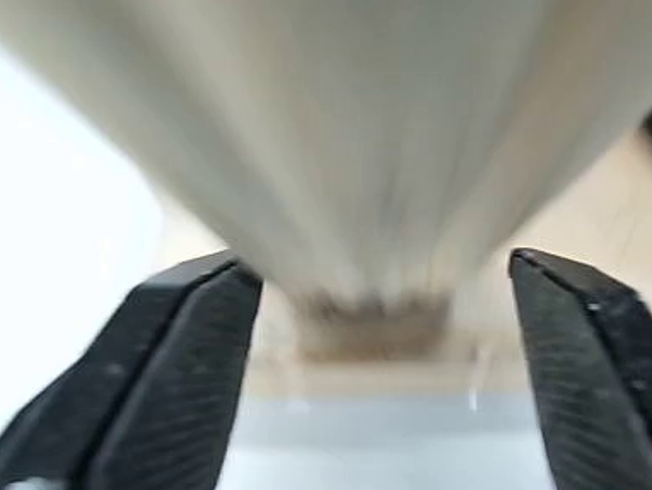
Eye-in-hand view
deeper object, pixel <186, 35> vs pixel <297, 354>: pixel <297, 354>
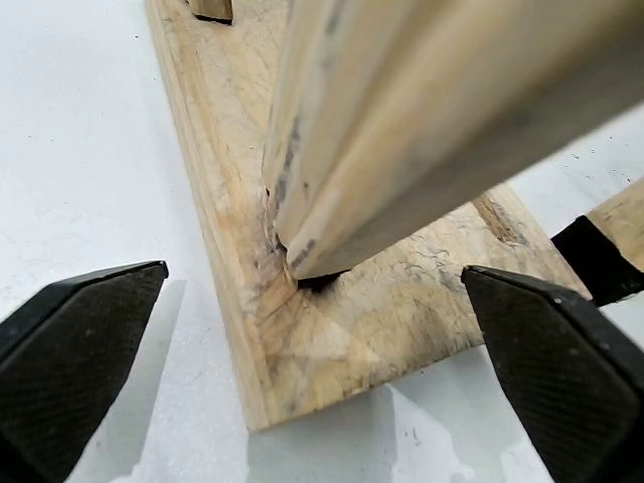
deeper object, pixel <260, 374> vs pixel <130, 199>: pixel <130, 199>
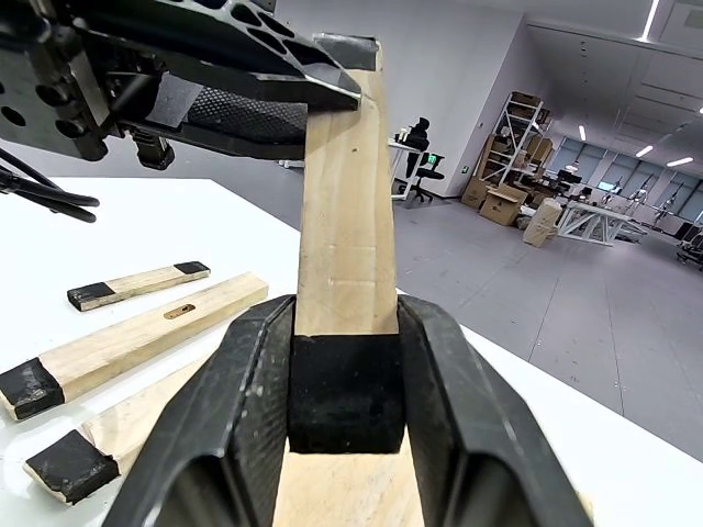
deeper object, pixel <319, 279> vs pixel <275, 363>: pixel <319, 279>
